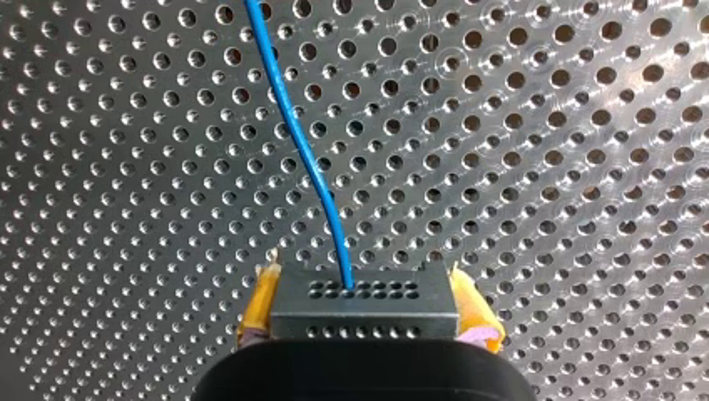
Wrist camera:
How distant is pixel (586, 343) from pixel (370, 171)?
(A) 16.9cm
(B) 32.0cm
A
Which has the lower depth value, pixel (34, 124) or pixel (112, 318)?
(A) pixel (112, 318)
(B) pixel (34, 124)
B
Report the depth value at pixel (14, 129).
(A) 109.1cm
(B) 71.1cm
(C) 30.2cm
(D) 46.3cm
C
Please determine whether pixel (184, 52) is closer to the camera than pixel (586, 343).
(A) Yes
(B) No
A
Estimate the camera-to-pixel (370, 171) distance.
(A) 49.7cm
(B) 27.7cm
B
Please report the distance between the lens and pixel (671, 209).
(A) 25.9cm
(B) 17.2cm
A
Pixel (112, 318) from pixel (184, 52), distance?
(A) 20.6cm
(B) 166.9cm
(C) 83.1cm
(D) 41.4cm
A
